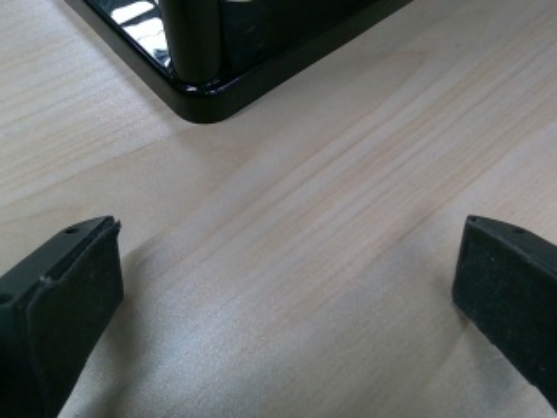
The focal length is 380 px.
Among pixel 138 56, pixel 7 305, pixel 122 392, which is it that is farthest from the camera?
pixel 138 56

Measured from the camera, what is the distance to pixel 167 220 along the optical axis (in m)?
0.11

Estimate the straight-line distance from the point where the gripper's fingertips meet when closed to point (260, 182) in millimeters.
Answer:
17

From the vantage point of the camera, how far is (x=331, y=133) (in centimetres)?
12.5

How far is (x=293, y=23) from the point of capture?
13.2cm

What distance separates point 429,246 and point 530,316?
38mm

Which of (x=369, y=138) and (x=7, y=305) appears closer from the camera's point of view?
(x=7, y=305)

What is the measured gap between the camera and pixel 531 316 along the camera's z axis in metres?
0.07

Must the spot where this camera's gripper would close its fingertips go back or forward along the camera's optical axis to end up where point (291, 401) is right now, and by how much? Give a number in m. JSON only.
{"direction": "back", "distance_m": 0.026}

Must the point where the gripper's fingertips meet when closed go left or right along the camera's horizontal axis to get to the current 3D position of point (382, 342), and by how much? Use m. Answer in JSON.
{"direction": "right", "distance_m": 0.024}

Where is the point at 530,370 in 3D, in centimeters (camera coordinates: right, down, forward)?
(4.6, 3.0, 7.3)

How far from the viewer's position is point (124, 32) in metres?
0.12

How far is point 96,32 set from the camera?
5.45 inches

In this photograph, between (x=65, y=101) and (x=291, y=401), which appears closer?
(x=291, y=401)

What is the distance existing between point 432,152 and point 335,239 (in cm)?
4.6

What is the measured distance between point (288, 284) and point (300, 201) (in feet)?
0.08

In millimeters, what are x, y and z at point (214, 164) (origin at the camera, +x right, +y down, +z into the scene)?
(-20, -14, 116)

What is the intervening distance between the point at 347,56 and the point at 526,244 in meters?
0.10

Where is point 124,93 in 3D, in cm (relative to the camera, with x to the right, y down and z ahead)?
(-5.3, -4.0, 12.6)

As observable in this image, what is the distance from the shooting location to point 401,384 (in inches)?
3.60

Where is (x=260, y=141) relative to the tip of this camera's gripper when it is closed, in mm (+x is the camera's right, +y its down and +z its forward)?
(-7, -29, 7)

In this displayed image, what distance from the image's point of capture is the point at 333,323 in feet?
0.32

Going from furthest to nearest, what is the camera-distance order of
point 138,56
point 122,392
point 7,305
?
1. point 138,56
2. point 122,392
3. point 7,305

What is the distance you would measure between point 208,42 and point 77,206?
0.197 feet

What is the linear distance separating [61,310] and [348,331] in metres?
0.07

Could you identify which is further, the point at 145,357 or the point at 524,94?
the point at 524,94

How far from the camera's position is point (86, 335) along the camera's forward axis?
69 millimetres
